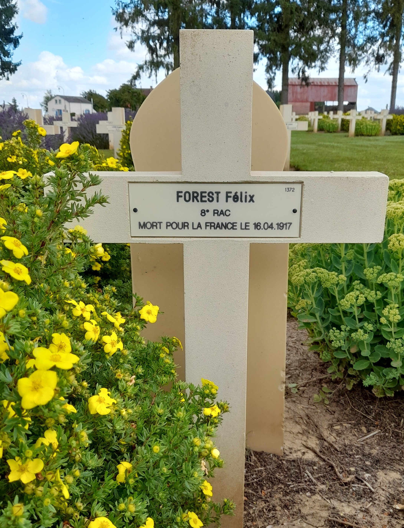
**What is the distance between the camera and the white nameplate located at [216, 209]? Use a full sentence.**
The camera sees the white nameplate located at [216, 209] at a depth of 99.0 cm.

**Please tell me the depth of the cross horizontal arm located at [319, 207] as seen from the camera. Use a full sentence.**
The cross horizontal arm located at [319, 207] has a depth from the camera of 99.1 cm.

**How much distance separates the camera from the surface at [178, 190]? Use a full sentence.**
The estimated depth of the surface at [178, 190] from the camera is 98.9 cm.

**How far into the scene is the surface at [378, 418], counting from the camera? Use a full sentence.**
The z-distance from the camera to the surface at [378, 418] is 103.2 cm.

**Between the white nameplate located at [216, 209] and the cross horizontal arm located at [319, 207], what's the distance? Use a full sentence.**
distance from the white nameplate located at [216, 209] to the cross horizontal arm located at [319, 207] is roughly 15.2 cm

